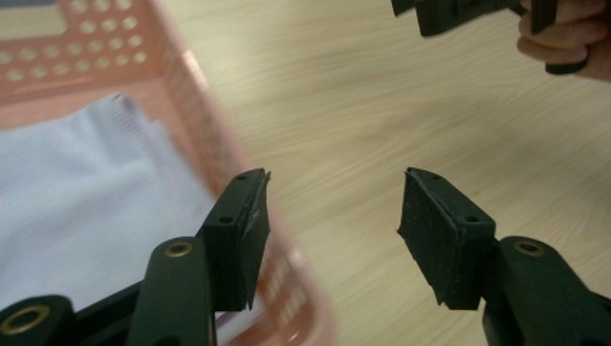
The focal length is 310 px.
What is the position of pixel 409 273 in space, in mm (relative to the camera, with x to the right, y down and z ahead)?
(76, 72, 226)

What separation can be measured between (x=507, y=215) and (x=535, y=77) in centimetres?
26.8

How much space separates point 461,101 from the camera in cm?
36.3

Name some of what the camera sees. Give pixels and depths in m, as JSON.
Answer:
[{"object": "cloth", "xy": [72, 195], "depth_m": 0.216}, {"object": "basket wall", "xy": [208, 108], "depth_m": 0.187}]

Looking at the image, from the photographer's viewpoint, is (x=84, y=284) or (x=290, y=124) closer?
(x=84, y=284)

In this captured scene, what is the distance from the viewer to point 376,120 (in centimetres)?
31.9

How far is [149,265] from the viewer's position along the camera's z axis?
6.2 centimetres

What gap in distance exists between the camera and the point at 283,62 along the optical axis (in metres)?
0.350

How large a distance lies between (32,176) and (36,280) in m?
0.079

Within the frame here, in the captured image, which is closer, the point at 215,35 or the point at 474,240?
the point at 474,240

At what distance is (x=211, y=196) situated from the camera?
0.230m

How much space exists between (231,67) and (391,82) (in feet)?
0.593

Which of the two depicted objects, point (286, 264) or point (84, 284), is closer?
point (286, 264)

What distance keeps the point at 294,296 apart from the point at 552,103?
0.434 metres

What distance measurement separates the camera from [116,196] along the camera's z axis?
0.219m

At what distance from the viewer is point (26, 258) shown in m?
0.189

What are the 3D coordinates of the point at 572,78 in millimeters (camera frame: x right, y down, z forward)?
(381, -135, 443)

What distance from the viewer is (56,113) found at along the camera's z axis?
0.840 ft
